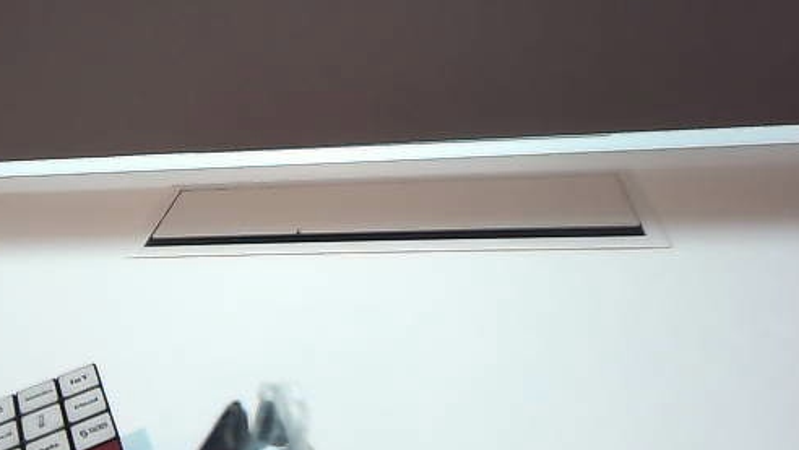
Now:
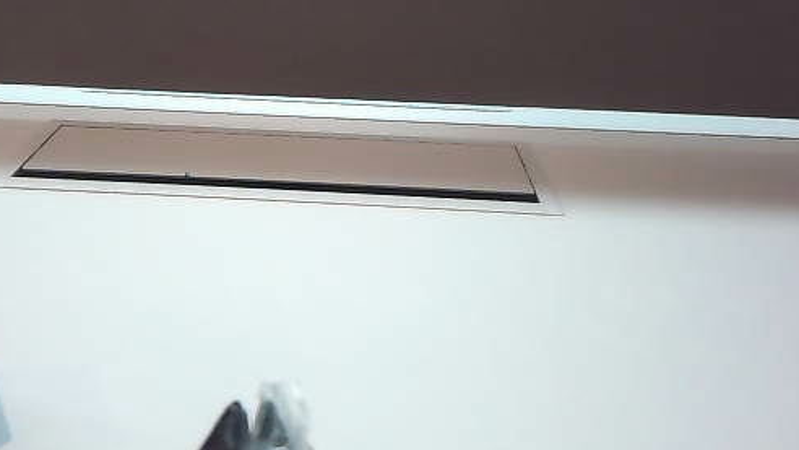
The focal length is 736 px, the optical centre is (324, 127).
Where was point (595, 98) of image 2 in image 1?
[695, 117]
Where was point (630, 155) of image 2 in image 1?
[738, 173]
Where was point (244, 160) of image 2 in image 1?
[349, 212]
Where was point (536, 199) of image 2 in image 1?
[642, 231]
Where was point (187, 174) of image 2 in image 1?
[297, 231]
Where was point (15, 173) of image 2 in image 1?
[146, 242]
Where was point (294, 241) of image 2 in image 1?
[404, 294]
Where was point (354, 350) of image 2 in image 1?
[470, 404]
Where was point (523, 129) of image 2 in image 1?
[623, 153]
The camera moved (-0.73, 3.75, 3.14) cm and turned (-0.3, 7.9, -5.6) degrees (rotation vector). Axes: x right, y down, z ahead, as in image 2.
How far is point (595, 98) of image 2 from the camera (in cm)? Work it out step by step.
Same point in image 1: (695, 117)
Lens distortion: small
Corrected for the turn = (695, 117) rotated by (0.3, -7.9, 5.6) degrees = (575, 143)
Disparity in y = 143 - 98 = 45 px
Pixels from centre = 143 - 127 = 16 px
Depth = (focal length · move down - pixels from centre · move ahead) / disparity = (736 · 3.75 - 16 · 3.14) / 45 = (2760 - 50.24) / 45 = 2709.76 / 45 = 60.2 cm
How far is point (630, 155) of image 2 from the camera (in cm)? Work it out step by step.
Same point in image 1: (738, 173)
Lens distortion: small
Corrected for the turn = (738, 173) rotated by (0.3, -7.9, 5.6) degrees = (608, 199)
Disparity in y = 199 - 155 = 44 px
Pixels from centre = 199 - 127 = 72 px
Depth = (focal length · move down - pixels from centre · move ahead) / disparity = (736 · 3.75 - 72 · 3.14) / 44 = (2760 - 226.08) / 44 = 2533.92 / 44 = 57.6 cm
